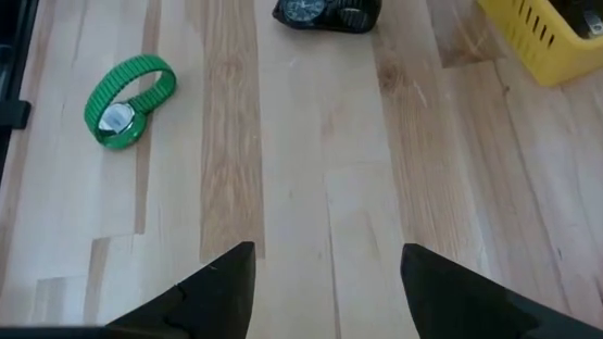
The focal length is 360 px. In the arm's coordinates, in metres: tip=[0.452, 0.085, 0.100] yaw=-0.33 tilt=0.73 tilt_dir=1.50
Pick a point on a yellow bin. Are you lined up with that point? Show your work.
Yellow bin: at (560, 55)
Going straight down, the gripper lands at: (353, 289)
Offset right in the image ≈ 0.117 m
Offset up in the image ≈ 0.112 m
Image right, in the arm's axes = (cos(yaw), sin(yaw)) = (cos(-0.33), sin(-0.33)) = (0.946, -0.324)
Image up, in the arm's axes = (-sin(yaw), cos(yaw)) = (0.324, 0.946)
Move = offset right × image right + offset up × image up = 0.117 × (0.946, -0.324) + 0.112 × (0.324, 0.946) = (0.147, 0.068) m
Target = tip + move = (0.452, 0.085) + (0.147, 0.068) = (0.599, 0.153) m
Length of the move = √(0.147² + 0.068²) = 0.162 m
Lined up (within 0.02 m)? 0.162 ≥ 0.02, so no
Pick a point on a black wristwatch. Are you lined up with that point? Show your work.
Black wristwatch: at (340, 15)
Going straight down, the gripper lands at: (353, 289)
Offset right in the image ≈ 0.003 m
Offset up in the image ≈ 0.190 m
Image right, in the arm's axes = (cos(yaw), sin(yaw)) = (cos(-0.33), sin(-0.33)) = (0.946, -0.324)
Image up, in the arm's axes = (-sin(yaw), cos(yaw)) = (0.324, 0.946)
Move = offset right × image right + offset up × image up = 0.003 × (0.946, -0.324) + 0.190 × (0.324, 0.946) = (0.064, 0.179) m
Target = tip + move = (0.452, 0.085) + (0.064, 0.179) = (0.516, 0.264) m
Length of the move = √(0.064² + 0.179²) = 0.190 m
Lined up (within 0.02 m)? 0.190 ≥ 0.02, so no
